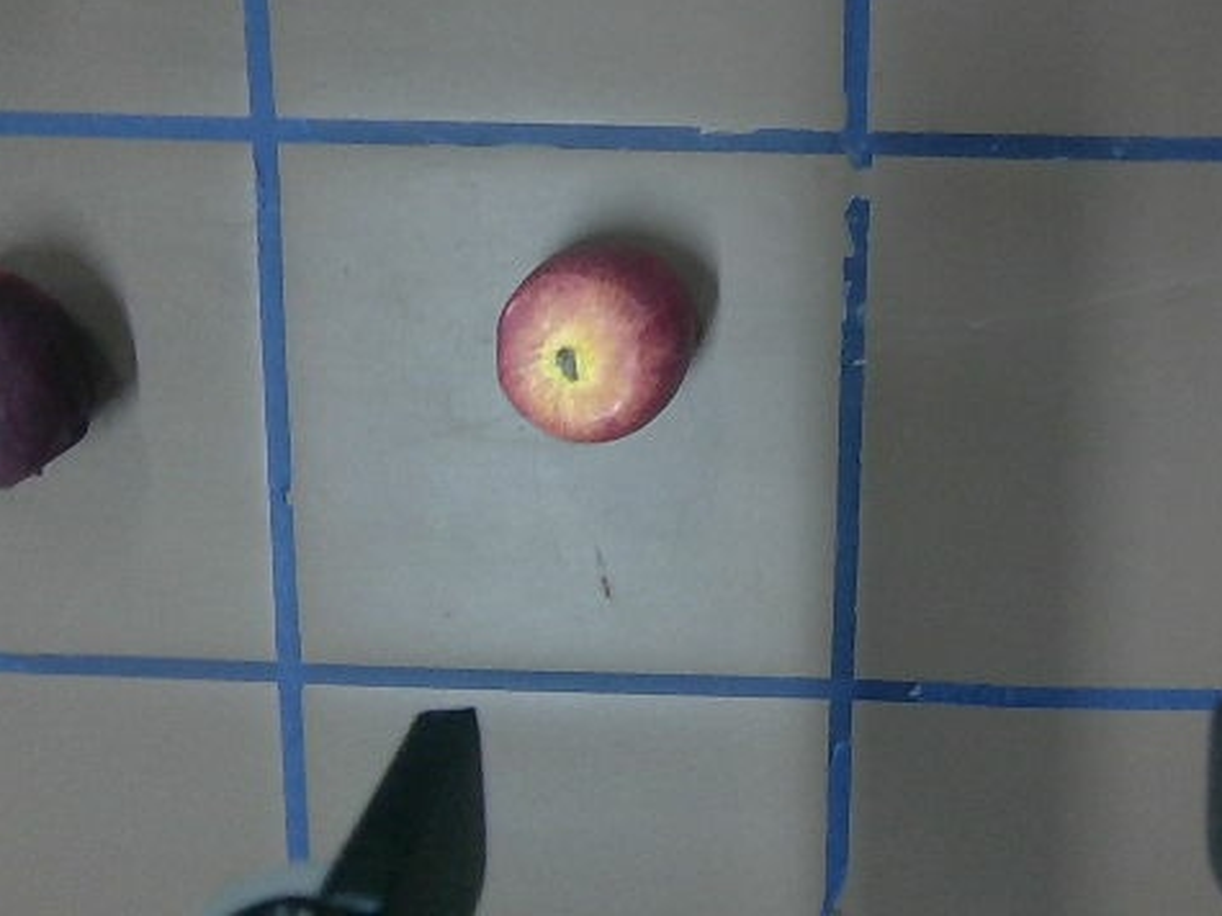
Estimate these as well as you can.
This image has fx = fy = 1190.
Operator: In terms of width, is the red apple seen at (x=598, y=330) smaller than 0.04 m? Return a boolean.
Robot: false
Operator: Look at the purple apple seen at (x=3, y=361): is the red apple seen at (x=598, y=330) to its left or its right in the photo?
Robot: right
